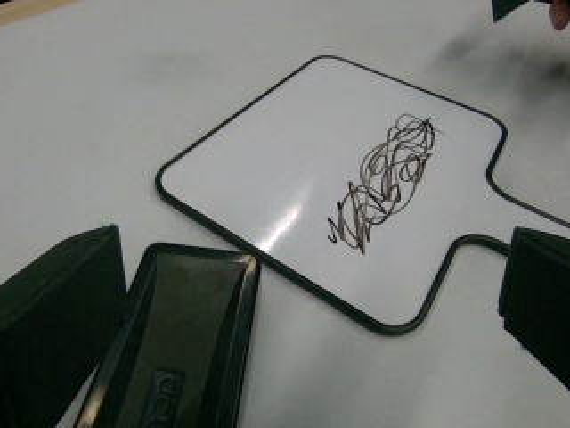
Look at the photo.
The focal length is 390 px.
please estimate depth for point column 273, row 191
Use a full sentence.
The camera's distance to point column 273, row 191 comes out to 22.3cm.
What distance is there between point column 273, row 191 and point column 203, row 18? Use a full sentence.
Measured point to point, point column 273, row 191 and point column 203, row 18 are 24.0cm apart.
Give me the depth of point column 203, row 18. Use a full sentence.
The picture puts point column 203, row 18 at a depth of 37.1cm.
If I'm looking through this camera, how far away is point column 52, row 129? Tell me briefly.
Point column 52, row 129 is at a depth of 24.8cm.
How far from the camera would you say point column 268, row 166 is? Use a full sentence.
From the viewpoint of this photo, point column 268, row 166 is 23.7cm away.
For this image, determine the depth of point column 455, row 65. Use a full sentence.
The distance from the camera to point column 455, row 65 is 34.9cm.
